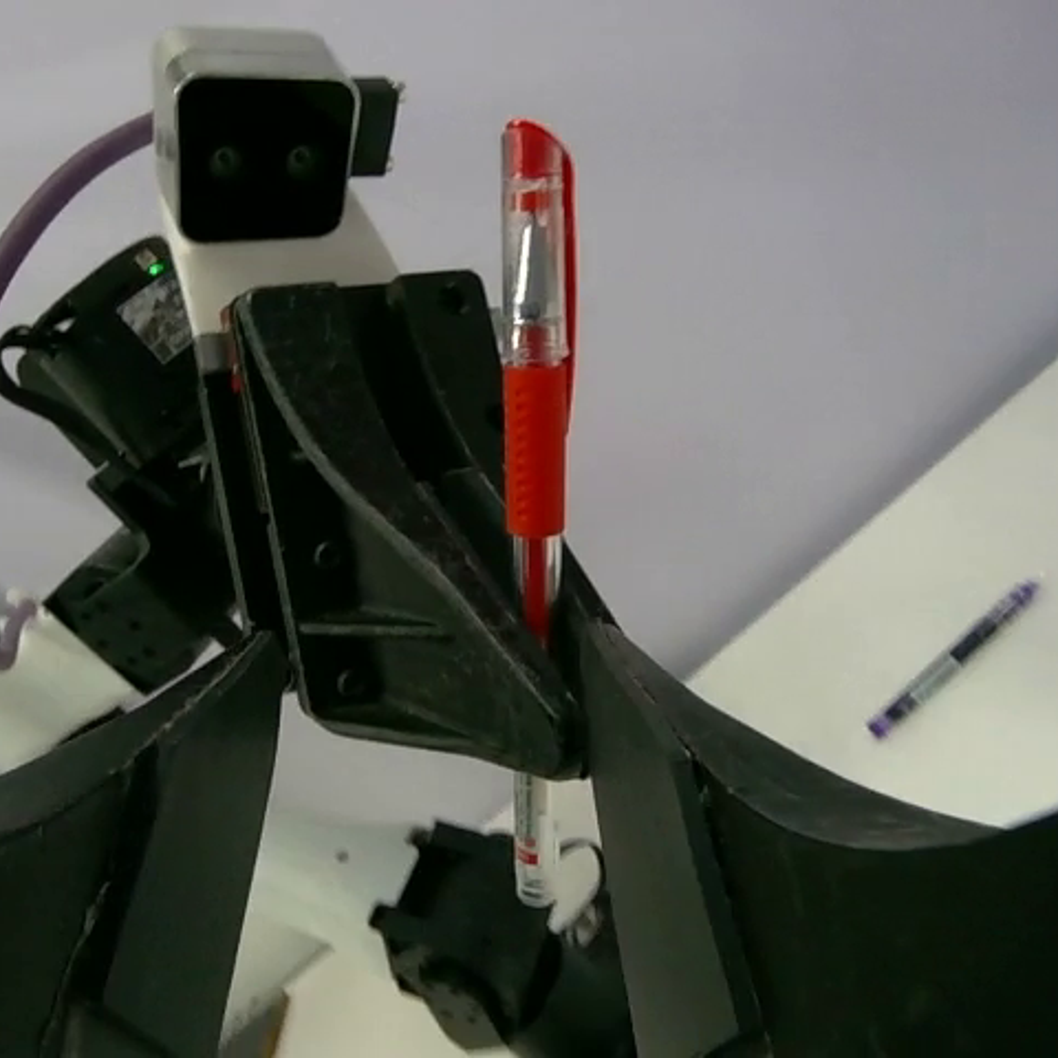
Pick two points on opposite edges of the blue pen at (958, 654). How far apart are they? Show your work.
Real size ≈ 11.7 cm
Endpoints: (871, 734), (1037, 583)
Apparent size = √((1037 - 871)² + (734 - 583)²) = 224 px
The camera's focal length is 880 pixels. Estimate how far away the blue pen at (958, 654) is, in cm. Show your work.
Depth = focal length × real size / apparent size = 880 × 11.7 / 224 = 46.0 cm
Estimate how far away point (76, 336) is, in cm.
27.2
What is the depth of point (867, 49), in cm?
54.3
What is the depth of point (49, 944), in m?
0.067
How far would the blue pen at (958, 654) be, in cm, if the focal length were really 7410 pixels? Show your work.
Depth = focal length × real size / apparent size = 7410 × 11.7 / 224 = 387.0 cm
